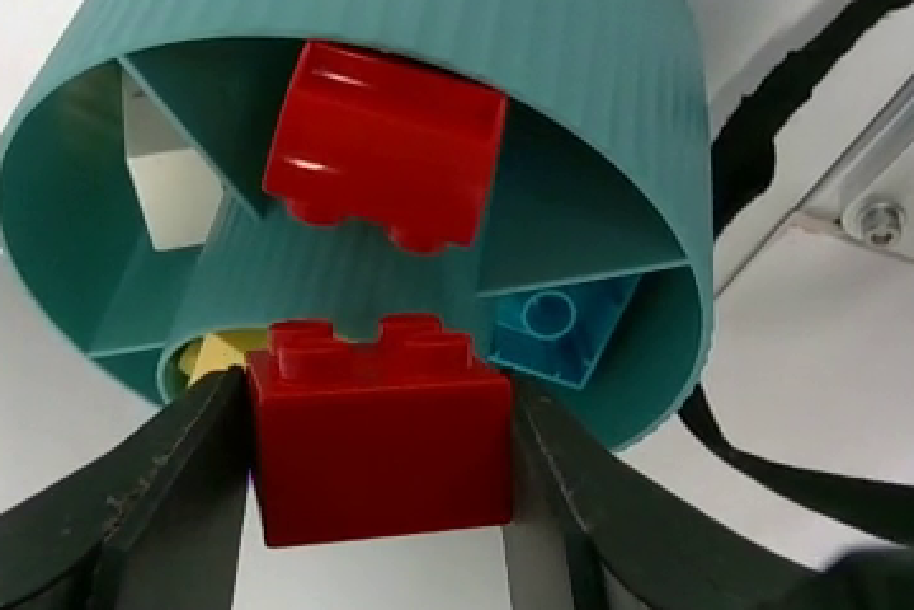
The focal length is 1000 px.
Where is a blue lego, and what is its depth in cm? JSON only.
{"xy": [552, 334], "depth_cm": 23.5}
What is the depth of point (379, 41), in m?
0.15
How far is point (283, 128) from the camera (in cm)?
14.7
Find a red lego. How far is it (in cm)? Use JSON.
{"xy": [384, 438], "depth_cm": 13.0}
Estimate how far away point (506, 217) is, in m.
0.19
